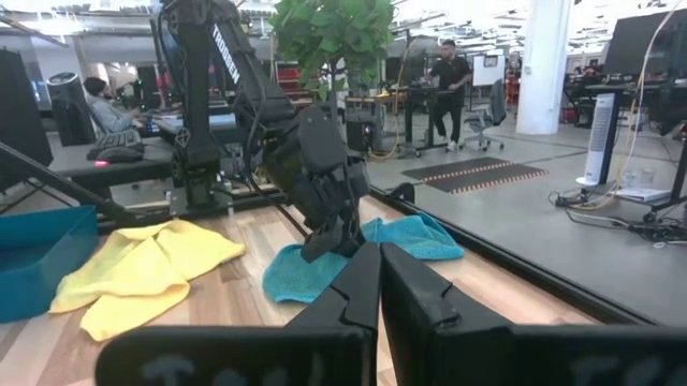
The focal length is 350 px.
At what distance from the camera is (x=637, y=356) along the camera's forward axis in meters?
0.035

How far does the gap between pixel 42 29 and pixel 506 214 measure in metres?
5.241

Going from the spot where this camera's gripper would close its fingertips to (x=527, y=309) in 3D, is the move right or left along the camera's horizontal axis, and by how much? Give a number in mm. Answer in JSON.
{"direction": "right", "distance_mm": 197}

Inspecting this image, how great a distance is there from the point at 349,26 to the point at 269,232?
0.377 meters

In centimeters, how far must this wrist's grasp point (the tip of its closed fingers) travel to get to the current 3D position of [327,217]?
36.1

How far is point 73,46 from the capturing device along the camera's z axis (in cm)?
397.5

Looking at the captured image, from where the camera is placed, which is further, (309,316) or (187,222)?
(187,222)

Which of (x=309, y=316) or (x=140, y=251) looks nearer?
(x=309, y=316)

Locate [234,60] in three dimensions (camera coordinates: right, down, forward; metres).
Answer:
(-0.152, -0.186, 0.477)

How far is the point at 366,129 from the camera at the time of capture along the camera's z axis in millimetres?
4899

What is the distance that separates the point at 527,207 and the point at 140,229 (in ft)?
10.018

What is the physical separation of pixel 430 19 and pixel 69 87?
14.344ft

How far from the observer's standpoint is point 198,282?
1.578 feet

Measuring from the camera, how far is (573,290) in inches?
15.88

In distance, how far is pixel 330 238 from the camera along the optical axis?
0.423 m

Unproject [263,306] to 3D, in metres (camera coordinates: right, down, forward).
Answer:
(-0.099, 0.134, 0.425)

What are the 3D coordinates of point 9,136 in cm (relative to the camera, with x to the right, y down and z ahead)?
(-293.9, -52.1, 302.5)

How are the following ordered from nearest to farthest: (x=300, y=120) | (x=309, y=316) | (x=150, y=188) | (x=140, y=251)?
(x=309, y=316)
(x=300, y=120)
(x=140, y=251)
(x=150, y=188)

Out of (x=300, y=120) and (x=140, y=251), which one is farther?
(x=140, y=251)

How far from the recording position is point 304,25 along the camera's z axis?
55.9cm

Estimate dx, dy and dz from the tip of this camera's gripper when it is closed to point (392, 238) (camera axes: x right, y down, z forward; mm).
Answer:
(66, 50, 457)

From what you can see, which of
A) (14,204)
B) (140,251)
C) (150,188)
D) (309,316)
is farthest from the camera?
(14,204)

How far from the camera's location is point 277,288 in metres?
0.447

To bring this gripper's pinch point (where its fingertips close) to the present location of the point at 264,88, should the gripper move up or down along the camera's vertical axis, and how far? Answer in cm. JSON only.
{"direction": "up", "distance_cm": 16.4}

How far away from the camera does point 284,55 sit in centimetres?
61.0

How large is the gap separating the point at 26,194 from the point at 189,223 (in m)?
3.907

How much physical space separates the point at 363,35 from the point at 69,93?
1588 millimetres
